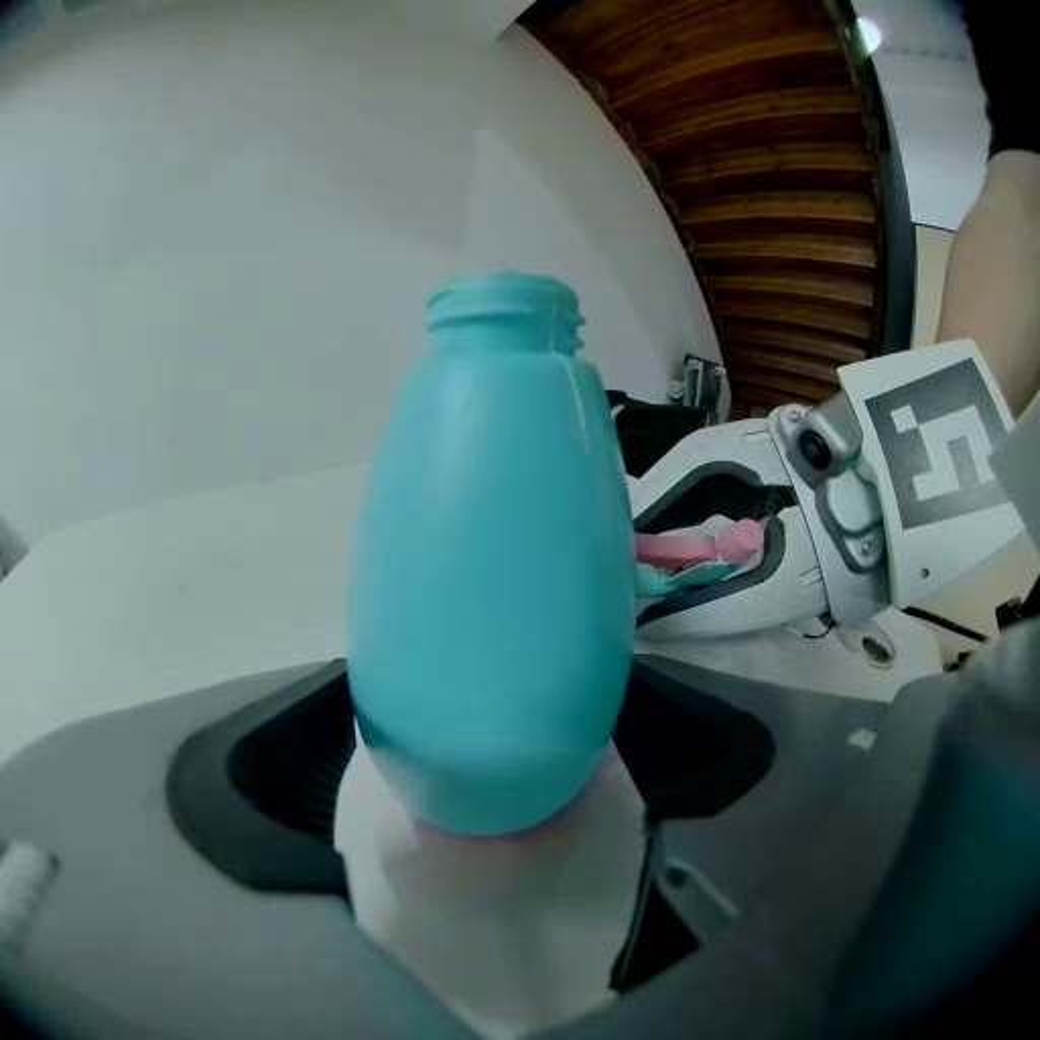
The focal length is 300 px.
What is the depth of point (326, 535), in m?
0.260
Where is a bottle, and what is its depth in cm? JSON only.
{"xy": [494, 575], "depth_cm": 6.3}
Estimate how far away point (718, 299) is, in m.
1.633
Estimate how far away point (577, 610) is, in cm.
6.3
